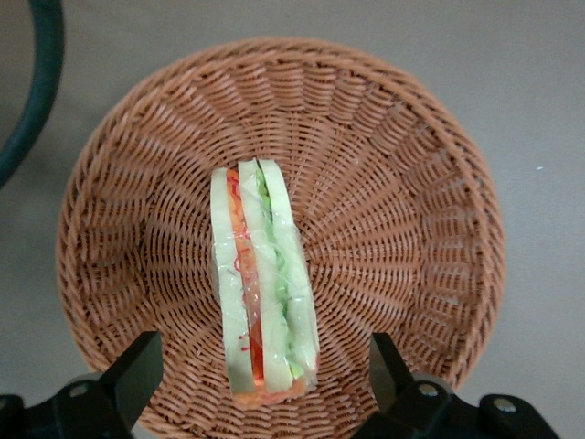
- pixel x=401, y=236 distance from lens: 26.8 cm
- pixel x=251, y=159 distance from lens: 26.0 cm
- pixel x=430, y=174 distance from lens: 24.2 cm
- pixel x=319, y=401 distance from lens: 27.8 cm
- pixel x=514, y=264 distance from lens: 28.9 cm
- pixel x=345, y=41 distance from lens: 26.5 cm
